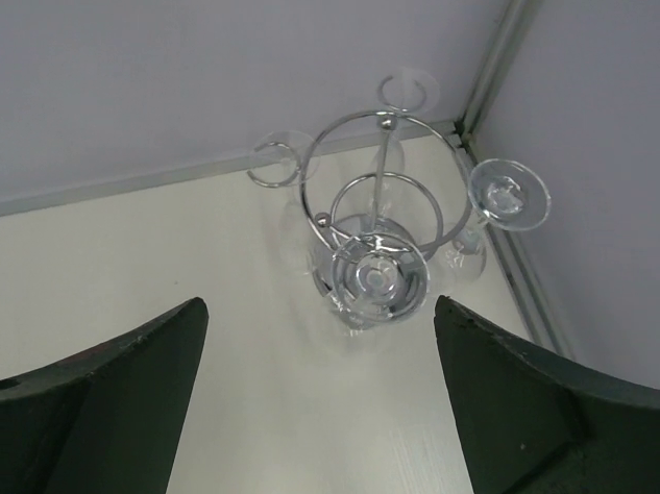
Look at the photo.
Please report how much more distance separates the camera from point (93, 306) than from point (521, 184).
Close to 7.6 inches.
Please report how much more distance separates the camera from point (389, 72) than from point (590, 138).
Close to 4.8 inches.
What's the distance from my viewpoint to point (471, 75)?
Approximately 24.1 inches.
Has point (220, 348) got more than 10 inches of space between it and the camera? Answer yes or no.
Yes
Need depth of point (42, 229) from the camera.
It's roughly 23.2 inches from the lens.
